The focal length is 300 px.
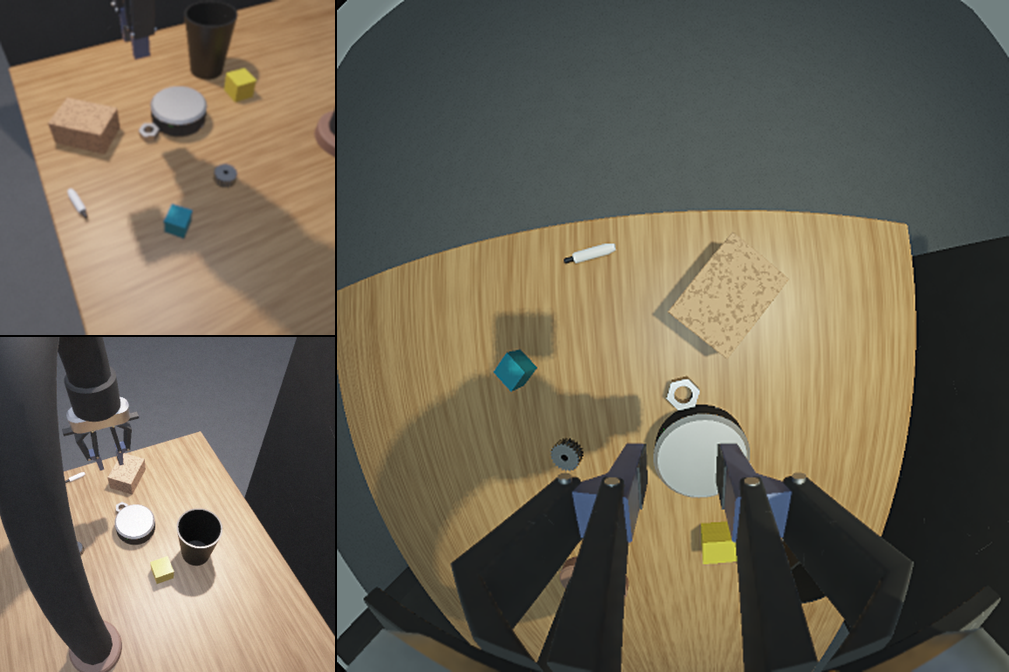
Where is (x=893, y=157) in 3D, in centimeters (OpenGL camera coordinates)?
(90.3, 74.1, -81.9)

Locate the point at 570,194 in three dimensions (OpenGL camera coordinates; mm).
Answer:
(-344, 470, -863)

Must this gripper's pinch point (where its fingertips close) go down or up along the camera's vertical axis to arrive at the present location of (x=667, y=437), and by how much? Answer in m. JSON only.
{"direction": "down", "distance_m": 0.030}

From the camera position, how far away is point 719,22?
783mm

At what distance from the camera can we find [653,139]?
844 mm

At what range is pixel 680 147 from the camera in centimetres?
84.5

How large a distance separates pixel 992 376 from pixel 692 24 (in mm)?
1608

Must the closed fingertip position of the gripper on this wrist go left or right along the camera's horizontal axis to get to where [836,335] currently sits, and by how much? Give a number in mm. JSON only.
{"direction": "right", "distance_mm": 157}

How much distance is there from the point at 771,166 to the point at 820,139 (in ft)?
0.88

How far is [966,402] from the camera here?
334 mm

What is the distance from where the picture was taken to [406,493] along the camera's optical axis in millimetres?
291

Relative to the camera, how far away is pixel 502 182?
862 mm

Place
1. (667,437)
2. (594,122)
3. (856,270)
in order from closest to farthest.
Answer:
1. (667,437)
2. (856,270)
3. (594,122)

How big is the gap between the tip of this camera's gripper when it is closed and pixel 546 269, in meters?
0.23

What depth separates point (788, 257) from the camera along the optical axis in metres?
0.26

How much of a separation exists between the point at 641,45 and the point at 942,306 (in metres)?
1.39

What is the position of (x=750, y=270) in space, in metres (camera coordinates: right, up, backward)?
(0.060, 0.050, -0.218)

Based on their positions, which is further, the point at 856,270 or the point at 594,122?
the point at 594,122

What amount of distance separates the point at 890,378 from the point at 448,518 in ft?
2.03

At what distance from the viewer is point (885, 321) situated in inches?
10.18

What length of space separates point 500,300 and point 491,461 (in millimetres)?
185

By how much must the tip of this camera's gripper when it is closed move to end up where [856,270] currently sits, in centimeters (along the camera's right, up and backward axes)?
(18.3, 12.0, -14.0)

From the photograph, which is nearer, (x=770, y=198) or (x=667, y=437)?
(x=667, y=437)

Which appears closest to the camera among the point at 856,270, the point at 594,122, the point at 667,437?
the point at 667,437

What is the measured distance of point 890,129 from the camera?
80.7 cm

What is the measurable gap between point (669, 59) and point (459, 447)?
136.5cm

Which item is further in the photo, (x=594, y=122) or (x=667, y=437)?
(x=594, y=122)
